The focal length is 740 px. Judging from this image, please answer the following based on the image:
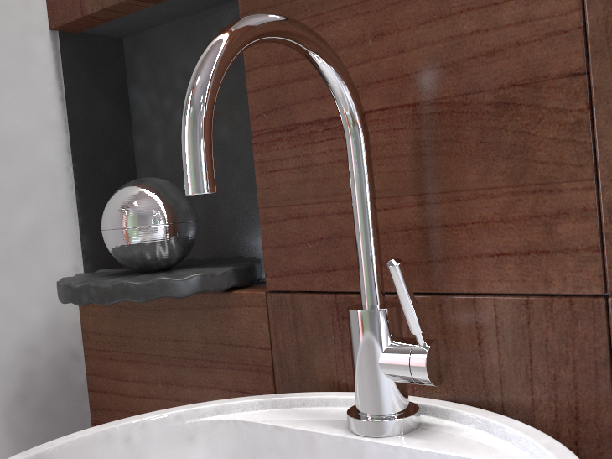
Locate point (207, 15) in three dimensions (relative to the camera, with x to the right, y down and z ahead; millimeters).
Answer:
(-119, -257, 890)

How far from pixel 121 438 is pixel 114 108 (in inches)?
19.6

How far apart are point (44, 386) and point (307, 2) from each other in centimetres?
54

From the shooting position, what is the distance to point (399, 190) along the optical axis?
0.61 metres

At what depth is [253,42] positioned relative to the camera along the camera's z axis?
48 centimetres

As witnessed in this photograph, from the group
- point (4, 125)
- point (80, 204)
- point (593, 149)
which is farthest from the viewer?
point (80, 204)

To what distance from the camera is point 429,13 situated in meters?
0.58

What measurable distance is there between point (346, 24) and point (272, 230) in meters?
0.20

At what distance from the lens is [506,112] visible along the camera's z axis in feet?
1.81

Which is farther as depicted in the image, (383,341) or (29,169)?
(29,169)

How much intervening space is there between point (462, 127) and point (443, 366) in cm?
18

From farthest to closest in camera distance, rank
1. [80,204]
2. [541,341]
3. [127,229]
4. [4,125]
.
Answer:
[80,204] > [4,125] > [127,229] > [541,341]

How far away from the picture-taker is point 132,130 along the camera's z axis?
1.00 m

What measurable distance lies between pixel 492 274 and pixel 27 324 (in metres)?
0.55

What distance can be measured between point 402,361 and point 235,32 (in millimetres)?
264

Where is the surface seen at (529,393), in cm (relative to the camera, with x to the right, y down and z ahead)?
(17, 12, 56)

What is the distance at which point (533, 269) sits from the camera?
550 mm

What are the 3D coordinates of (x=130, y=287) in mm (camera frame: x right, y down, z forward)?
(-167, 55, 704)

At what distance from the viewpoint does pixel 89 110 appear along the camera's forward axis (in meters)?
0.94

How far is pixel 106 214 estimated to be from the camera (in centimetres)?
77

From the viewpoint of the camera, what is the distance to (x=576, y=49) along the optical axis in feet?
1.69

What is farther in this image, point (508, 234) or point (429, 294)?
point (429, 294)
